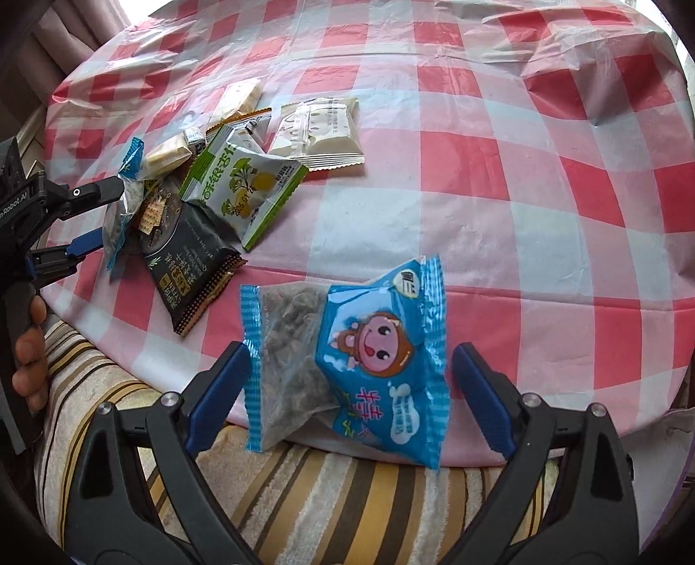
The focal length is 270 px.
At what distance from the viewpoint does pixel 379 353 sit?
3.35 inches

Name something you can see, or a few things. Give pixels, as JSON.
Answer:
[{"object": "black handle", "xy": [12, 304]}]

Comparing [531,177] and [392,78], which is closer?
[531,177]

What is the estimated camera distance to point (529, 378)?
10.3cm

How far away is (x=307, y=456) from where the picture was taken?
9.8 cm

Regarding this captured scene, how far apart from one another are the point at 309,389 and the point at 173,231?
132 millimetres

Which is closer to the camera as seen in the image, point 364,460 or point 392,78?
point 364,460

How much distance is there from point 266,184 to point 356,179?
0.053 metres

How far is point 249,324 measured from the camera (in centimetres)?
10.5

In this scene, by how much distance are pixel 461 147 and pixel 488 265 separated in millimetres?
85

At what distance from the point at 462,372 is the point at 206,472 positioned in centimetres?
11.8

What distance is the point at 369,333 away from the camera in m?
0.087

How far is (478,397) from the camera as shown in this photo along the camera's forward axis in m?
0.080

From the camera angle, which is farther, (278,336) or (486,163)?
(486,163)

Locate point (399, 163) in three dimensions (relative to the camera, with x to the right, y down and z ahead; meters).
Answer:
(0.029, -0.067, 0.156)

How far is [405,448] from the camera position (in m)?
0.081

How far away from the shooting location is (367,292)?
93 mm

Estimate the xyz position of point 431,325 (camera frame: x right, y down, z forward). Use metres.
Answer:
(0.027, 0.019, 0.086)
